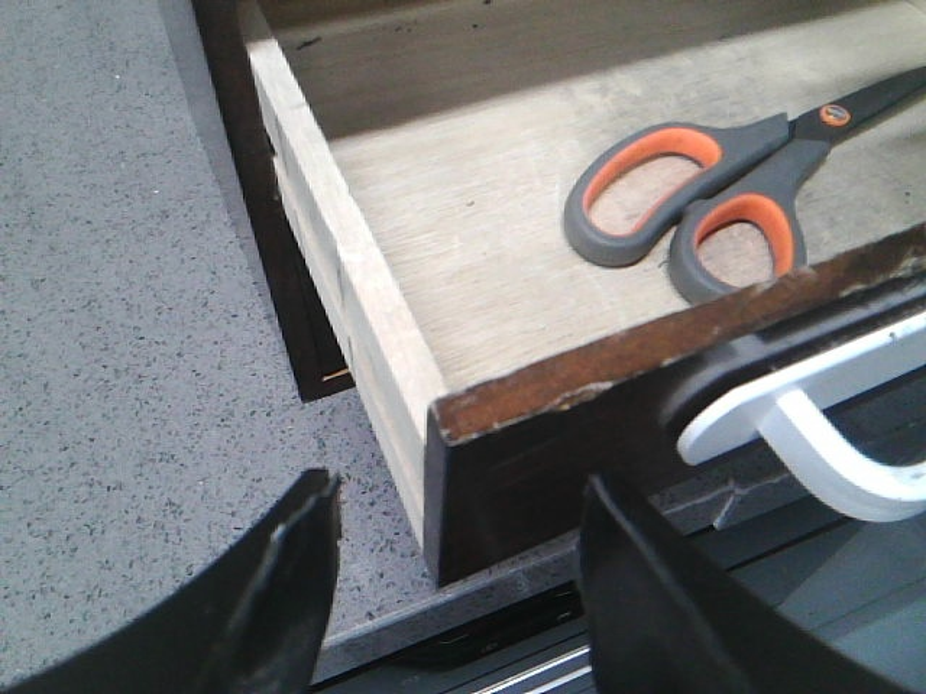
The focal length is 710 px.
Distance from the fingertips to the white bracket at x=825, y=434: 0.085 m.
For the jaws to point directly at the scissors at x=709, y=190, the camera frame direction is up.
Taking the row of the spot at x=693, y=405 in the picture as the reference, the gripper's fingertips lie below it.
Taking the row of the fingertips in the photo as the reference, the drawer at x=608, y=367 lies above it.
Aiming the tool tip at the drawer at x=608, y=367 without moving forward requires 0.026 m to the right and 0.019 m up.
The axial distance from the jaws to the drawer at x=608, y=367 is 0.017 m.
